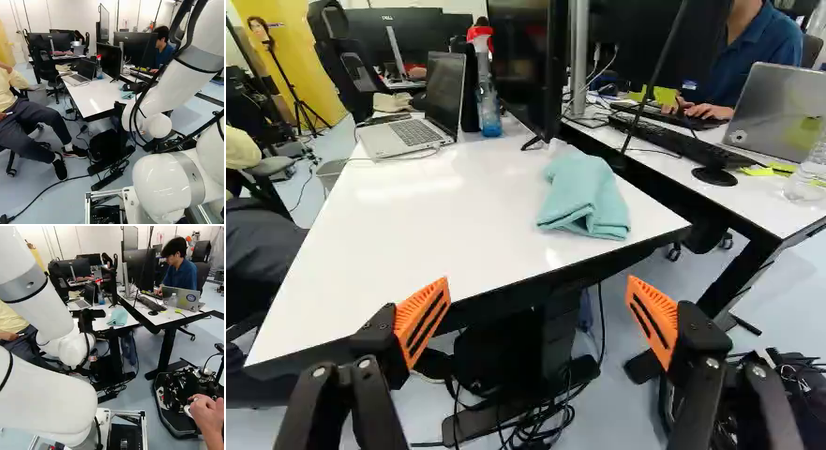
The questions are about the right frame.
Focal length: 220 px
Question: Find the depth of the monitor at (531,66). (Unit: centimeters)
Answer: 54.0

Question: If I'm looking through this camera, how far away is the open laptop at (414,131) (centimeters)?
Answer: 71.5

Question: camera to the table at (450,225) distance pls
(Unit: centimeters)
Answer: 37.2

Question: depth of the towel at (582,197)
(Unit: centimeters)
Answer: 35.3

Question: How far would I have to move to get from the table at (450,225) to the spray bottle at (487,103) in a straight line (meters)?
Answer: 0.478

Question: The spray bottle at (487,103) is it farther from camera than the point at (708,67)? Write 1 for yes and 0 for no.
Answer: 1

